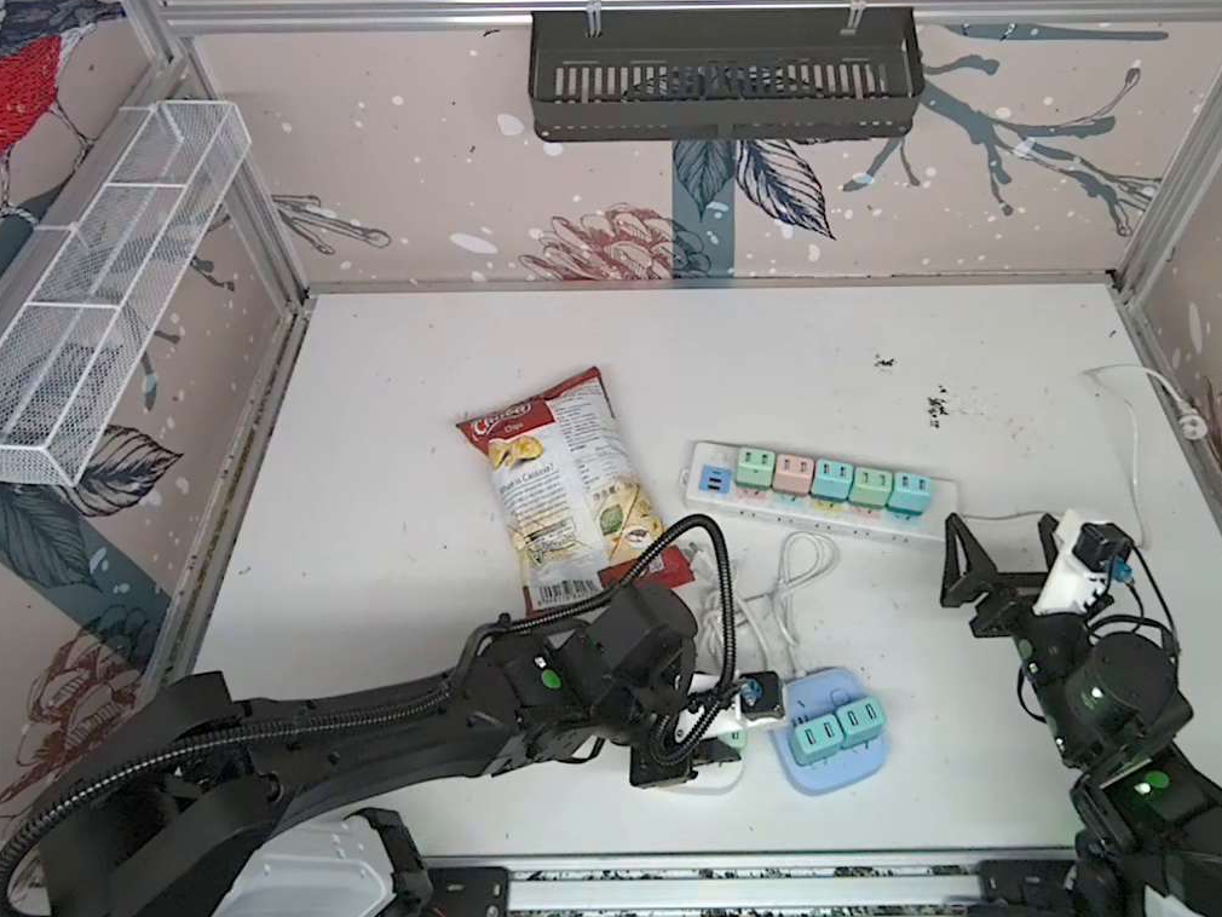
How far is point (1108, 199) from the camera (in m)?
1.178
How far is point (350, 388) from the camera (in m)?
1.119
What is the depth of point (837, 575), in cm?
95.8
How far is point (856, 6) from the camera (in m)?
0.921
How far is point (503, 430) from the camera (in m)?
0.994
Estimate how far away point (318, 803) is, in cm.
47.7
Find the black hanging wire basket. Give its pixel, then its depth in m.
(598, 75), 0.956 m
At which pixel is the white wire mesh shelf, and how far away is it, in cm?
(35, 408), 71.5 cm
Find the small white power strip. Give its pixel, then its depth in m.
(779, 359), 1.127 m
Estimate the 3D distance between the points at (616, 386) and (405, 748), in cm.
63.9
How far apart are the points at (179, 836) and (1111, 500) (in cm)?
95.7
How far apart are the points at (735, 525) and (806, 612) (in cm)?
12.2
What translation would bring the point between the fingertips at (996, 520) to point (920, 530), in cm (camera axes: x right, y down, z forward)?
-2.7, 3.8, 14.9
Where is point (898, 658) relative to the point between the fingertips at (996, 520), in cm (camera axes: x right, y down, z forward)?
-6.6, 15.7, 9.0
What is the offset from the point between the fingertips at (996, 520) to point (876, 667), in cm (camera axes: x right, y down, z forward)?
-9.0, 16.3, 8.3
